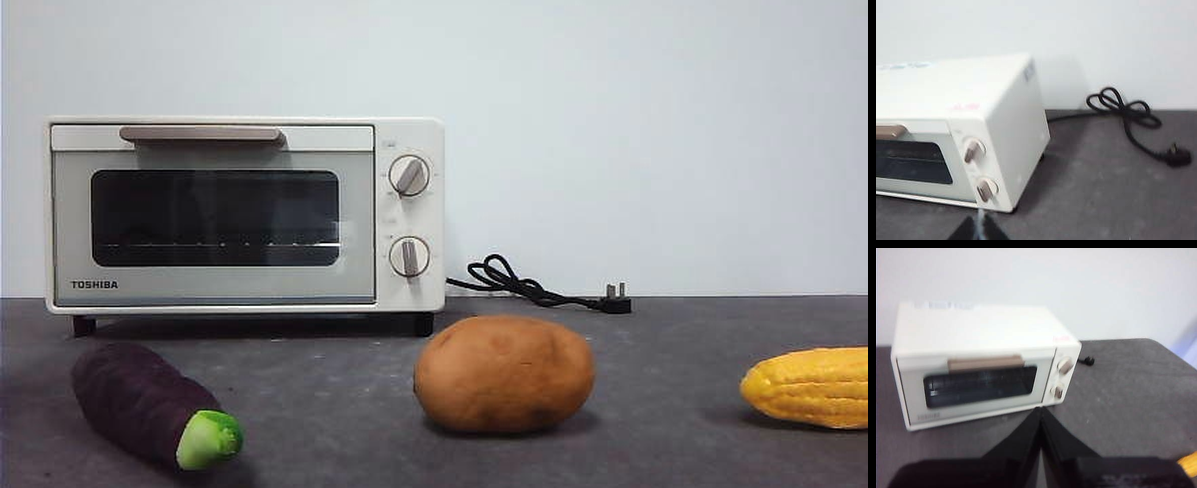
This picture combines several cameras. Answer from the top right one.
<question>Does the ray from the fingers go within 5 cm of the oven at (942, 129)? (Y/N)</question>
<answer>N</answer>
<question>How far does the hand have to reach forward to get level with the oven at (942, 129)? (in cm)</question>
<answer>42.3 cm</answer>
